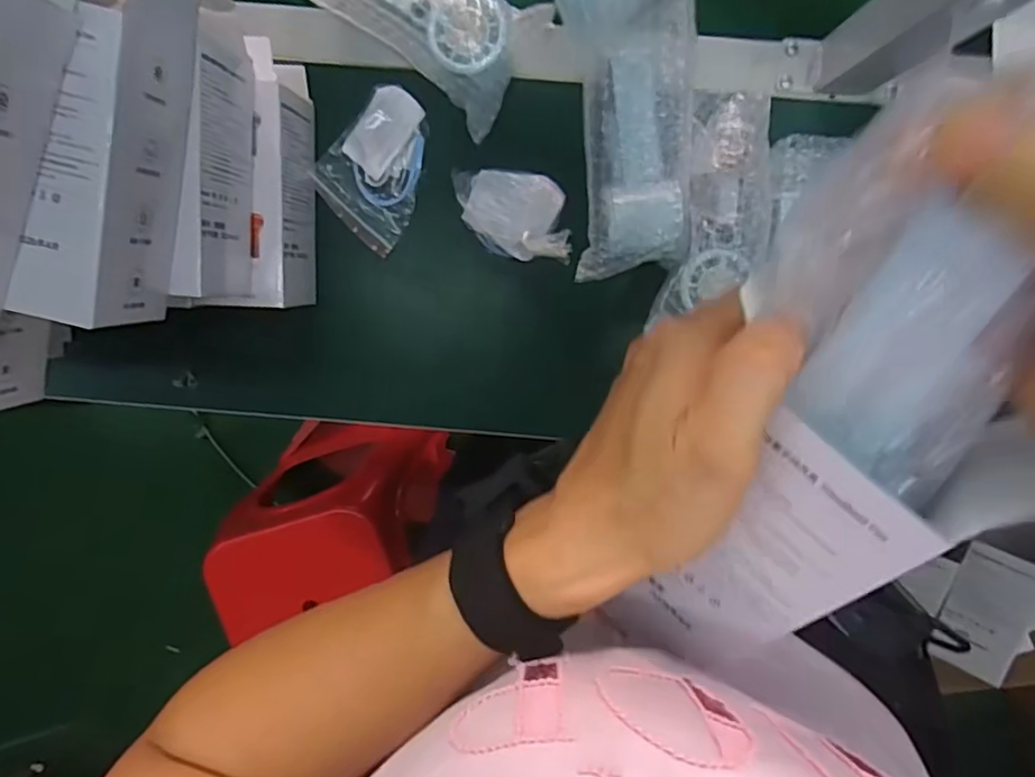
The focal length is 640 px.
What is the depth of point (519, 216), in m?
0.51
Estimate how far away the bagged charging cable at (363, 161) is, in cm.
52.6
